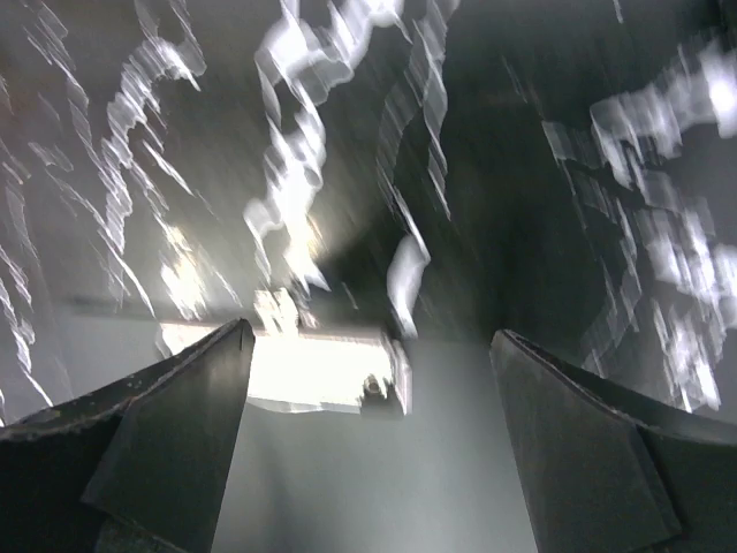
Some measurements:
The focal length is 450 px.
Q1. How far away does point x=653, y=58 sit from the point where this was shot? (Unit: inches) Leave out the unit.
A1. 4.7

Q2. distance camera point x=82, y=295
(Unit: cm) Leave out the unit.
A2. 18.9

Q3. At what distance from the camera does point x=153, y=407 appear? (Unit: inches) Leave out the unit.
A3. 3.4

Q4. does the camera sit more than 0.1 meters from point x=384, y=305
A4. yep

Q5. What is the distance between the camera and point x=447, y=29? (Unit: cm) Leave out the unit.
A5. 12.7

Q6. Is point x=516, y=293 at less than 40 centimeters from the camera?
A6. yep

